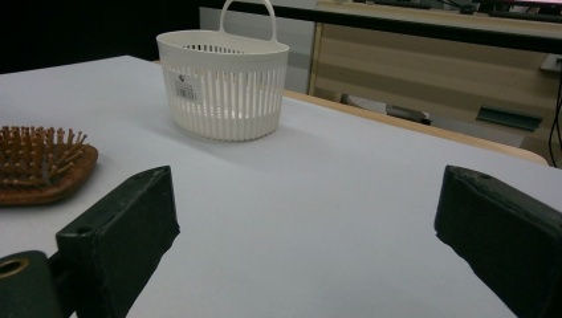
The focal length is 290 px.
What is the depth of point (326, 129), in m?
0.39
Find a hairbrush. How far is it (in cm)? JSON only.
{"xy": [48, 158], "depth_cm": 23.4}
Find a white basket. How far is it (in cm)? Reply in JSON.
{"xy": [223, 68], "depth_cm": 28.5}
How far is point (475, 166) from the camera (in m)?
0.33
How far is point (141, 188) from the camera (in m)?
0.07
